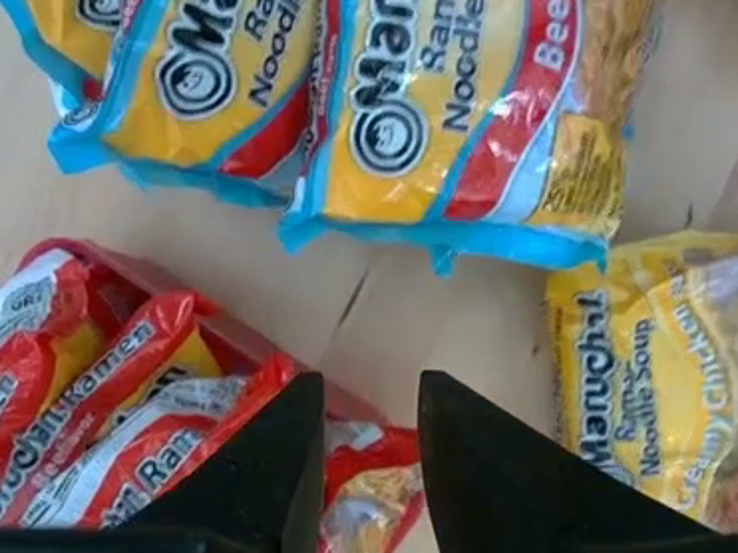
**Question:** The point at (x=532, y=120) vs the point at (x=142, y=76), which is nearer the lens?
**Answer:** The point at (x=142, y=76)

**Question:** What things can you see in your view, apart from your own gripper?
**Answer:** Ramen noodle packets and a red container

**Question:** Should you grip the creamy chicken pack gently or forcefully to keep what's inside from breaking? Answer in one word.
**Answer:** Gently

**Question:** Calculate the distance from the blue packets at pixel (x=303, y=66) to the point at (x=532, y=120). Round it.
**Answer:** 7 cm

**Question:** the depth at the point at (x=675, y=120)? Round it.
**Answer:** 30 cm

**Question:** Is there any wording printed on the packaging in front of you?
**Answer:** Yes, there is.

**Question:** How far back from the lens is the blue packets at pixel (x=303, y=66)? Round it.
**Answer:** 20 cm

